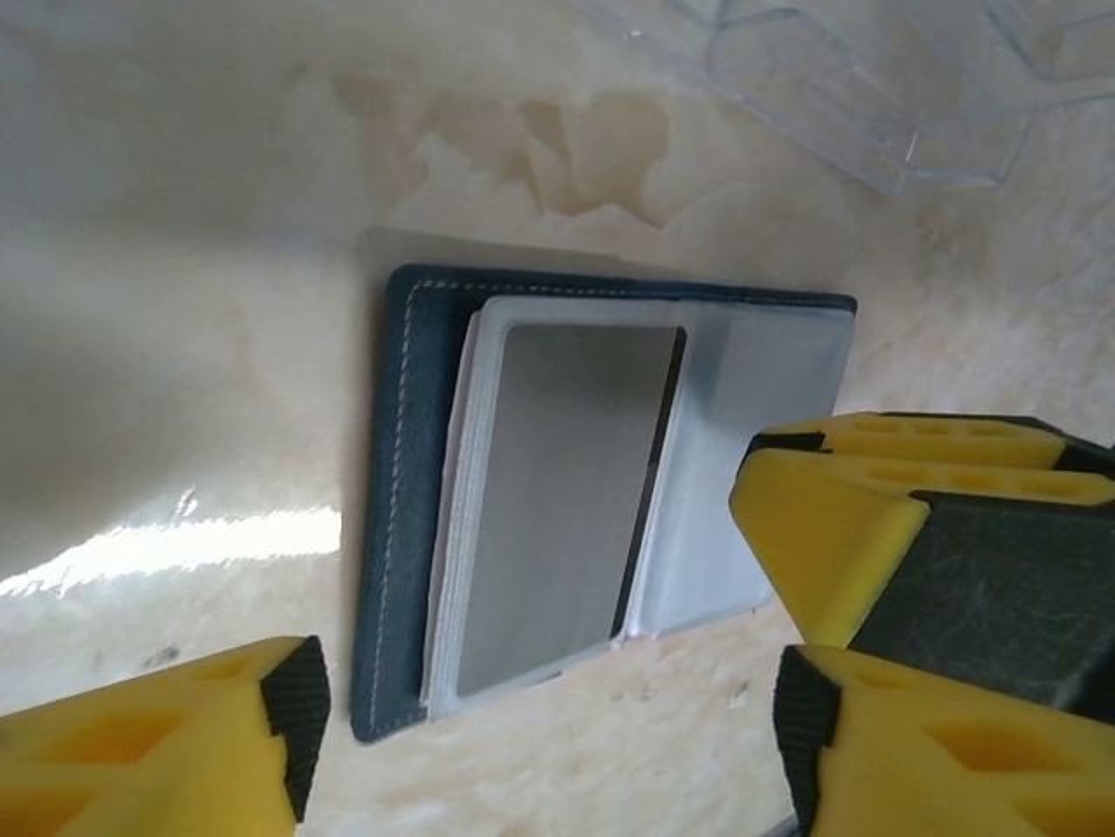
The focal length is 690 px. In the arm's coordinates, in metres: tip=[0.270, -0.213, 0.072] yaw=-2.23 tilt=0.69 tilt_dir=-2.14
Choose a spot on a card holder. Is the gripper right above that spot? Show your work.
Card holder: pixel (706, 335)
Where the gripper would land: (381, 522)
Offset right in the image ≈ 0.084 m
Offset up in the image ≈ 0.024 m
Image right, in the arm's axes = (cos(yaw), sin(yaw)) = (cos(-2.23), sin(-2.23)) = (-0.612, -0.790)
Image up, in the arm's axes = (-sin(yaw), cos(yaw)) = (0.790, -0.612)
Move = offset right * image right + offset up * image up = 0.084 * (-0.612, -0.790) + 0.024 * (0.790, -0.612) = (-0.032, -0.081) m
New position = tip + move = (0.270, -0.213) + (-0.032, -0.081) = (0.238, -0.294) m
Distance to move = sqrt((-0.032)^2 + (-0.081)^2) = 0.087 m
Lined up (within 0.02 m)? 0.087 >= 0.02, so no
